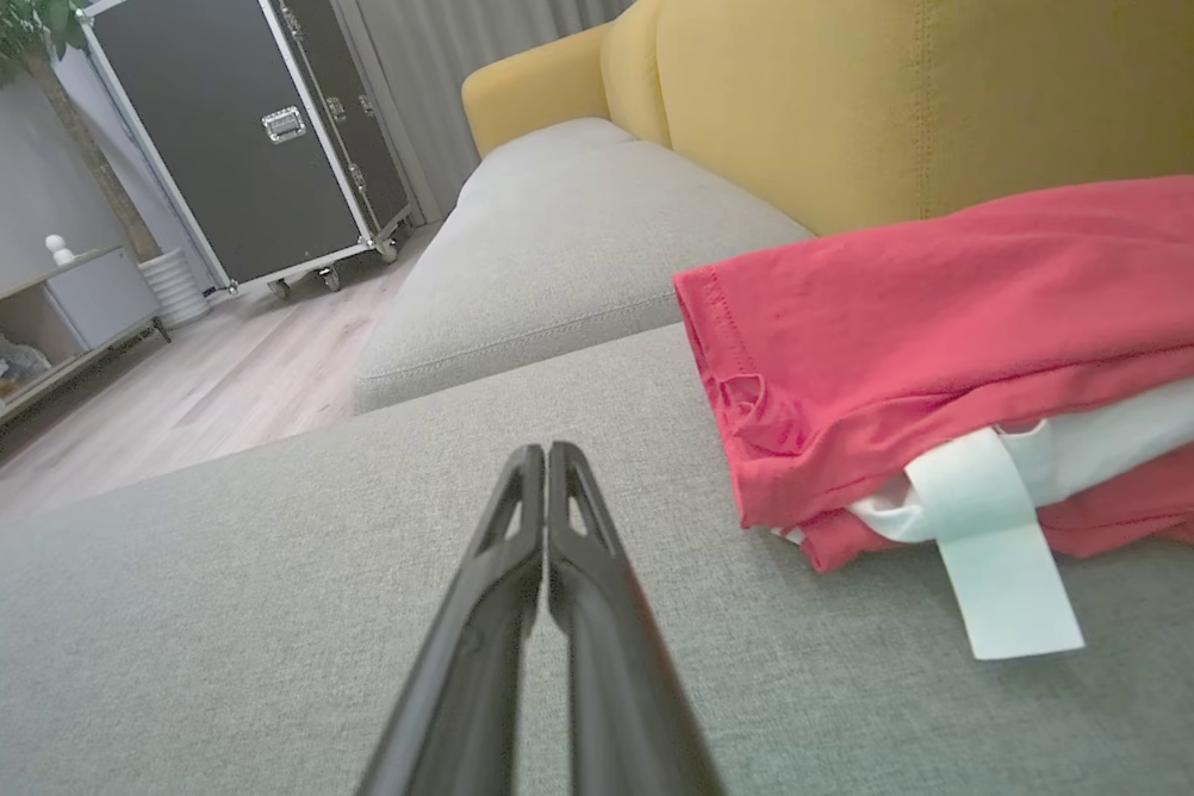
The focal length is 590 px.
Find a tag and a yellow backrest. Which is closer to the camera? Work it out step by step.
Tag: pixel (964, 477), depth ≈ 16.3 cm
Yellow backrest: pixel (912, 78), depth ≈ 46.8 cm
Compare the depths: 16.3 < 46.8
Closer: tag
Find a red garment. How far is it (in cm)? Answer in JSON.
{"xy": [896, 336], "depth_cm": 21.4}
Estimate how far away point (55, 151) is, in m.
2.814
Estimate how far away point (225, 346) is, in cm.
240.1
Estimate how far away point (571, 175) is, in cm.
119.2
